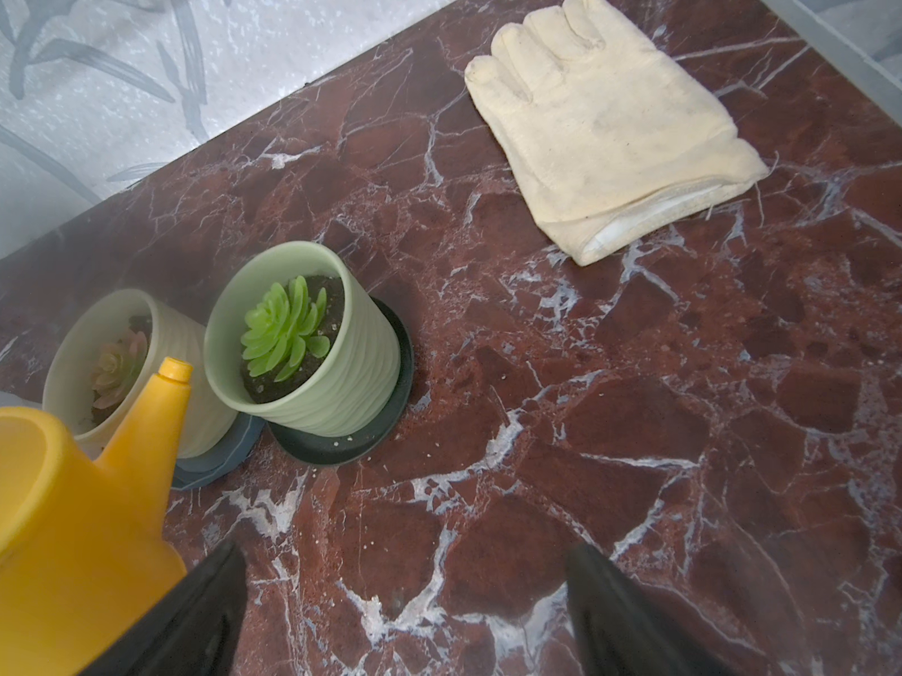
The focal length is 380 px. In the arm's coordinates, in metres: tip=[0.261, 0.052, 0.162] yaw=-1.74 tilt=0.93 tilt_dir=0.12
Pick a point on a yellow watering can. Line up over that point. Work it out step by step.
Yellow watering can: at (23, 555)
Where the gripper would land: (500, 535)
Offset right in the image ≈ -0.128 m
Offset up in the image ≈ -0.003 m
Image right, in the arm's axes = (cos(yaw), sin(yaw)) = (cos(-1.74), sin(-1.74)) = (-0.168, -0.986)
Image up, in the arm's axes = (-sin(yaw), cos(yaw)) = (0.986, -0.168)
Move = offset right * image right + offset up * image up = -0.128 * (-0.168, -0.986) + (-0.003) * (0.986, -0.168) = (0.019, 0.127) m
Goal = tip + move = (0.261, 0.052) + (0.019, 0.127) = (0.280, 0.179) m
Distance to move = sqrt(0.019^2 + 0.127^2) = 0.128 m
Lined up to begin with (within 0.02 m)? 0.128 >= 0.02, so no
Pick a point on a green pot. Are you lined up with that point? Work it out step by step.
Green pot: at (343, 395)
Where the gripper would land: (500, 535)
Offset right in the image ≈ -0.075 m
Offset up in the image ≈ 0.070 m
Image right, in the arm's axes = (cos(yaw), sin(yaw)) = (cos(-1.74), sin(-1.74)) = (-0.168, -0.986)
Image up, in the arm's axes = (-sin(yaw), cos(yaw)) = (0.986, -0.168)
Move = offset right * image right + offset up * image up = -0.075 * (-0.168, -0.986) + 0.070 * (0.986, -0.168) = (0.082, 0.062) m
Goal = tip + move = (0.261, 0.052) + (0.082, 0.062) = (0.343, 0.114) m
Distance to move = sqrt(0.082^2 + 0.062^2) = 0.103 m
Lined up (within 0.02 m)? 0.103 >= 0.02, so no
